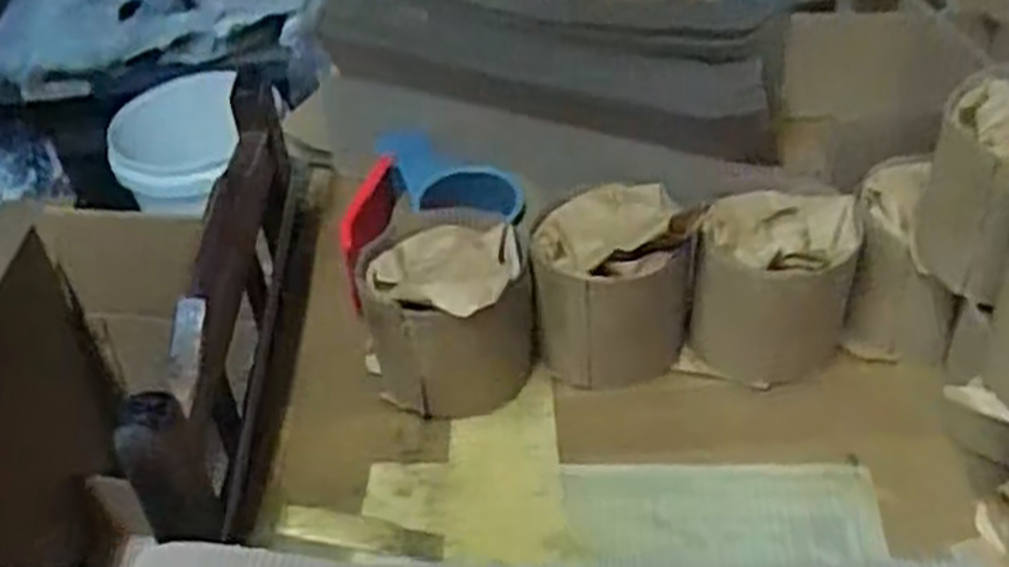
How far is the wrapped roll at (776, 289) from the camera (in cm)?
63.9
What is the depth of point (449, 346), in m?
0.60
